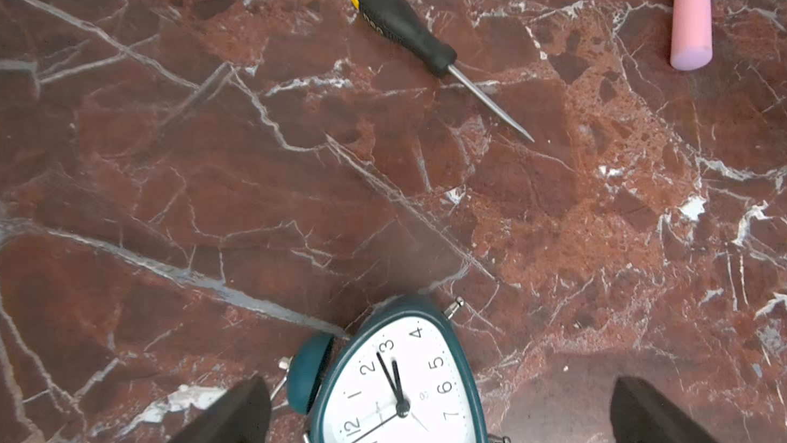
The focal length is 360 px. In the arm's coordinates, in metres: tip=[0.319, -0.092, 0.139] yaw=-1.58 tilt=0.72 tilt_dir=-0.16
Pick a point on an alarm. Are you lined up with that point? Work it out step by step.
Alarm: pixel (399, 408)
Where the gripper would land if lowered vertically: (417, 349)
Offset right in the image ≈ -0.008 m
Offset up in the image ≈ -0.024 m
Image right, in the arm's axes = (cos(yaw), sin(yaw)) = (cos(-1.58), sin(-1.58)) = (-0.009, -1.000)
Image up, in the arm's axes = (-sin(yaw), cos(yaw)) = (1.000, -0.009)
Move = offset right × image right + offset up × image up = -0.008 × (-0.009, -1.000) + (-0.024) × (1.000, -0.009) = (-0.024, 0.008) m
Goal = tip + move = (0.319, -0.092) + (-0.024, 0.008) = (0.295, -0.084) m
Distance to move = √((-0.024)² + 0.008²) = 0.025 m
Lined up (within 0.02 m)? 0.025 ≥ 0.02, so no
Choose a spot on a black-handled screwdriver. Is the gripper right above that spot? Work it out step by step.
Black-handled screwdriver: pixel (399, 20)
Where the gripper would land if lowered vertically: (417, 349)
Offset right in the image ≈ -0.013 m
Offset up in the image ≈ 0.184 m
Image right, in the arm's axes = (cos(yaw), sin(yaw)) = (cos(-1.58), sin(-1.58)) = (-0.009, -1.000)
Image up, in the arm's axes = (-sin(yaw), cos(yaw)) = (1.000, -0.009)
Move = offset right × image right + offset up × image up = -0.013 × (-0.009, -1.000) + 0.184 × (1.000, -0.009) = (0.184, 0.011) m
Goal = tip + move = (0.319, -0.092) + (0.184, 0.011) = (0.503, -0.081) m
Distance to move = √(0.184² + 0.011²) = 0.184 m
Lined up (within 0.02 m)? 0.184 ≥ 0.02, so no
